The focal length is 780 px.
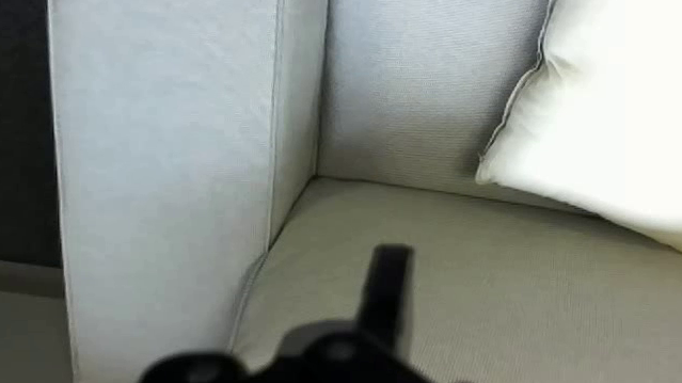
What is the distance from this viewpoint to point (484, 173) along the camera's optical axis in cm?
88.7

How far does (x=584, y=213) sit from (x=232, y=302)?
44.7 cm

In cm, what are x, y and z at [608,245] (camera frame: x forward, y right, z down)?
(88.7, 31.5, 6.4)

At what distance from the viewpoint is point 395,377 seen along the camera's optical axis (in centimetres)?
11.0

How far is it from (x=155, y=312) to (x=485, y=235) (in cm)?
41.7

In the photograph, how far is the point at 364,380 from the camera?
0.357 ft

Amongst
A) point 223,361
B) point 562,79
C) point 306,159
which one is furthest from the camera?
point 306,159

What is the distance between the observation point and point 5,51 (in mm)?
1353

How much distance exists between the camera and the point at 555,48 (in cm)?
78.2

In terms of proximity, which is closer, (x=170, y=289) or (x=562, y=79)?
(x=562, y=79)

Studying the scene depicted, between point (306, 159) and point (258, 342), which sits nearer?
point (258, 342)

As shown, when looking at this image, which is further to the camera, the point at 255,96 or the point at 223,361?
the point at 255,96

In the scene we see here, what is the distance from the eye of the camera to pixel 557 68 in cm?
78.7

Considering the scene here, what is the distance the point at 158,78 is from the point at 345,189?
256 millimetres

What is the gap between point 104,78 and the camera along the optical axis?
87.8cm

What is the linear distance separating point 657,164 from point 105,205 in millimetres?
622

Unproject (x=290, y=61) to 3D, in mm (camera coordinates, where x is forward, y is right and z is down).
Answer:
(841, -50, -136)

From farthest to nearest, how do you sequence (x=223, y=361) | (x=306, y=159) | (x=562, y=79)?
(x=306, y=159) → (x=562, y=79) → (x=223, y=361)

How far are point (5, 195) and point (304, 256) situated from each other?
2.546 feet

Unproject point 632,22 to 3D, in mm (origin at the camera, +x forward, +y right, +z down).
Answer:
(730, 281, -164)

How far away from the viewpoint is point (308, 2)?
2.767 feet

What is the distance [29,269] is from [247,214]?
0.75 m

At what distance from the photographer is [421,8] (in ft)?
2.86
